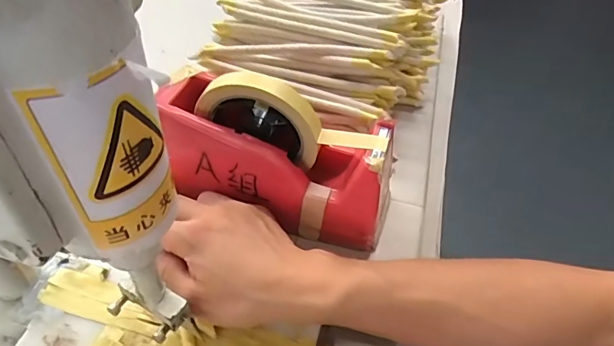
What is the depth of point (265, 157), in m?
0.333
